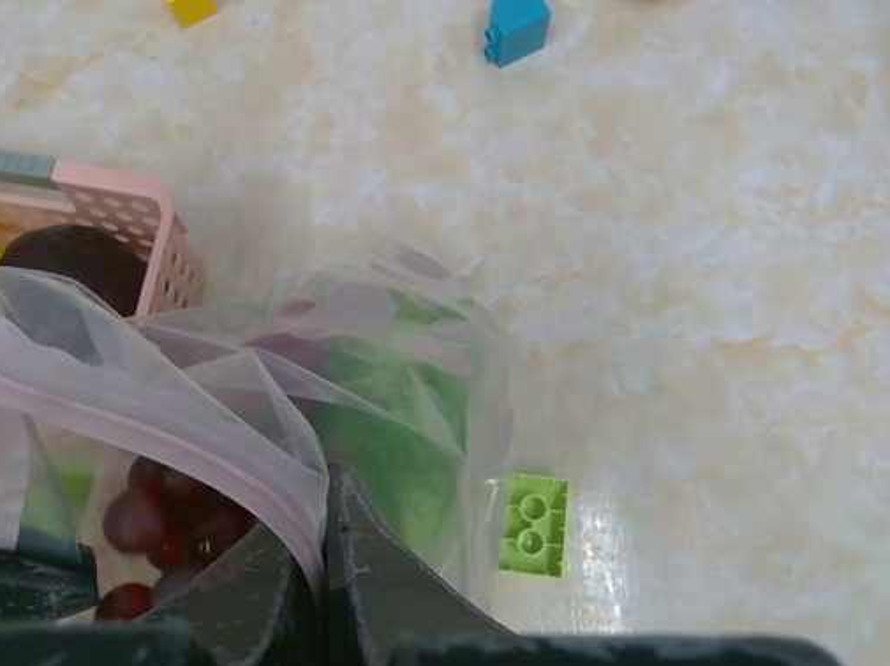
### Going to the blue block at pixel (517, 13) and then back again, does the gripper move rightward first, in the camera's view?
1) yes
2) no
1

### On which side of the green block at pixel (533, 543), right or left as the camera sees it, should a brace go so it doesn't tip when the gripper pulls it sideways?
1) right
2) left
2

